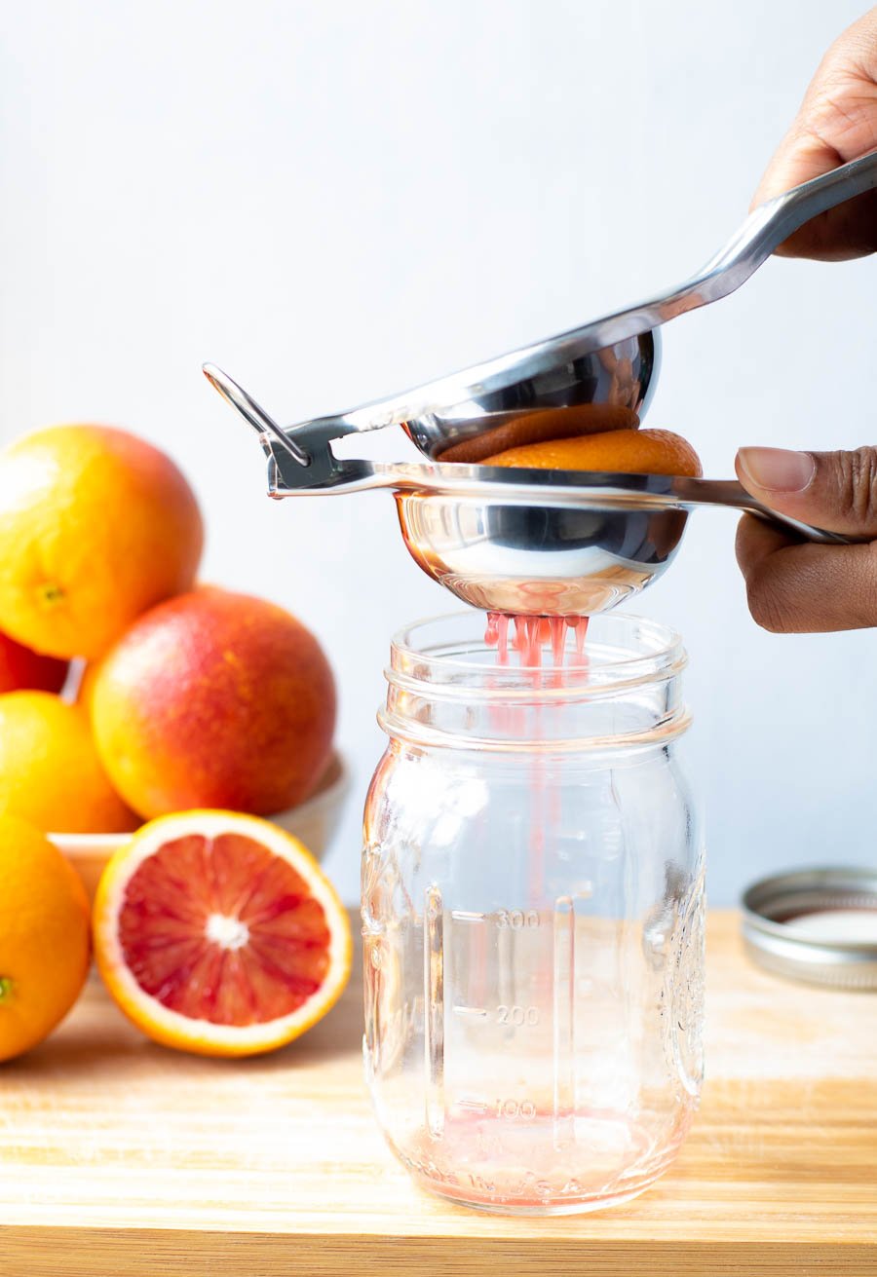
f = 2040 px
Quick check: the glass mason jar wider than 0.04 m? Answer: Yes
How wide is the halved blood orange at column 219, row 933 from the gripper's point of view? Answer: 0.064 m
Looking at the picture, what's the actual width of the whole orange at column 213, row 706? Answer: 0.065 m
